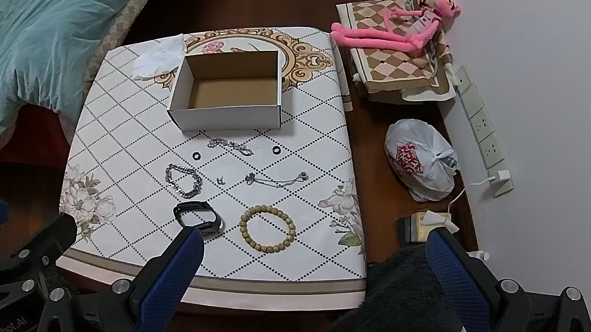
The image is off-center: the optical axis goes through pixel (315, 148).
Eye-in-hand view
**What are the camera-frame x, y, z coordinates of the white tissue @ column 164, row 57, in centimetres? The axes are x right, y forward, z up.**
(-32.2, 47.9, 20.5)

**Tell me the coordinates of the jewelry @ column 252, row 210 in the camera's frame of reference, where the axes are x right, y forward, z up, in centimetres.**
(-9.1, 37.8, -8.5)

